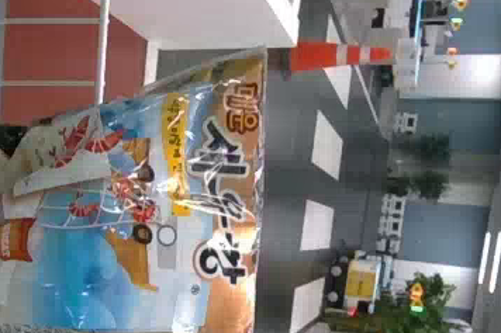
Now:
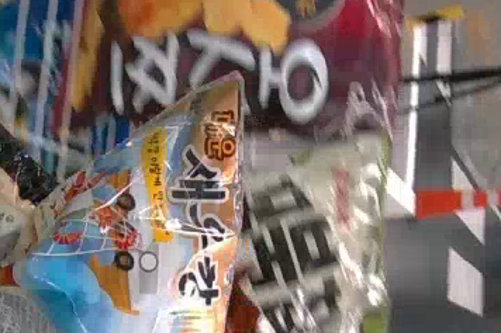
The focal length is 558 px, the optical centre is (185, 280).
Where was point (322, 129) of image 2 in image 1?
out of view
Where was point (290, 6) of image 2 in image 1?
out of view
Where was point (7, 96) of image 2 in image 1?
out of view
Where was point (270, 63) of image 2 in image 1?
out of view
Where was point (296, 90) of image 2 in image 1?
out of view
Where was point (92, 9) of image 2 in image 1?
out of view
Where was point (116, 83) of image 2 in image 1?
out of view
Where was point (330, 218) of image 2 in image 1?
out of view
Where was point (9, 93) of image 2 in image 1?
out of view
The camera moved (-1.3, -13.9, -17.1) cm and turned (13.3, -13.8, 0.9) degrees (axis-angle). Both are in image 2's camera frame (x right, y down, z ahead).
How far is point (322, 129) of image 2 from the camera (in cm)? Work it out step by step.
Match in image 1: out of view, so can't triangulate
Depth by eye ≈ 38.1 cm
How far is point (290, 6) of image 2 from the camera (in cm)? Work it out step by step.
Match in image 1: out of view, so can't triangulate
Depth by eye ≈ 36.8 cm
